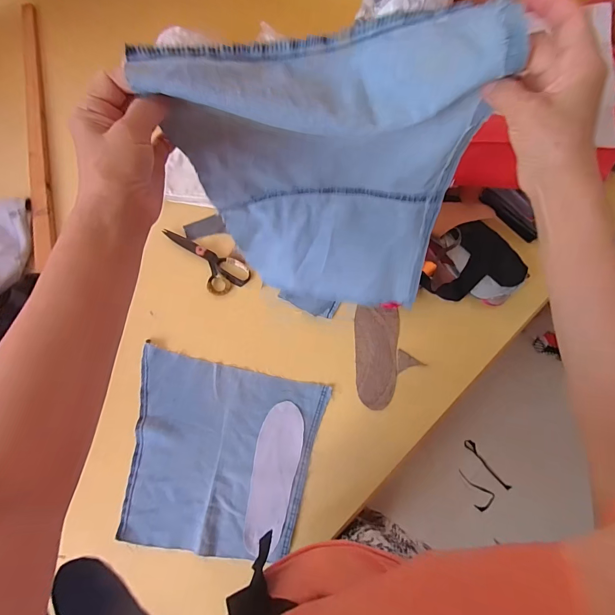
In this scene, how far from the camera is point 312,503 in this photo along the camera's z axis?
55.9 cm

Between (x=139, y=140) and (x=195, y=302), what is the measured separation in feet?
1.61

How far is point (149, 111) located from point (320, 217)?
0.28 meters

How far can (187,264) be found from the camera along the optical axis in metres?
0.72

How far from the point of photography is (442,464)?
3.442ft

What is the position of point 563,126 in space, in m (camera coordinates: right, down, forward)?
(0.174, -0.123, 0.221)

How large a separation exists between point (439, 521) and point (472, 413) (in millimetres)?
335

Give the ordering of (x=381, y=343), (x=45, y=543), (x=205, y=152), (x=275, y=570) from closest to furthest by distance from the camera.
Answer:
(x=45, y=543) → (x=205, y=152) → (x=275, y=570) → (x=381, y=343)

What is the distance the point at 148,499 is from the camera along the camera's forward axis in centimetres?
57.7

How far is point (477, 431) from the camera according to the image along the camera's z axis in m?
1.03

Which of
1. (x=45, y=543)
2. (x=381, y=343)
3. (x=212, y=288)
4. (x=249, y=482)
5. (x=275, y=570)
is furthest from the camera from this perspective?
(x=212, y=288)

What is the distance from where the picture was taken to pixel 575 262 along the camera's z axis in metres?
0.25

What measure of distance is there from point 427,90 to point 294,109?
0.11 metres

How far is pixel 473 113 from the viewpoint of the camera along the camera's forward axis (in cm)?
29.0

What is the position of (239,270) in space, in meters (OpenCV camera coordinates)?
(-0.142, -0.078, 0.723)

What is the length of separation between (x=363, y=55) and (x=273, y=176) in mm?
170

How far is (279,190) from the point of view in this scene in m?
0.44

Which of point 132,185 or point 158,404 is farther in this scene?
point 158,404

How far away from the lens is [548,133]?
0.23m

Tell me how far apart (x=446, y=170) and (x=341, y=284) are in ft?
0.87

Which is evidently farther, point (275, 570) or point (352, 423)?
point (352, 423)

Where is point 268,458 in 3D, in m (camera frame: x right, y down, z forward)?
(-0.065, 0.257, 0.587)

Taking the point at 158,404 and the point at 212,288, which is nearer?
the point at 158,404
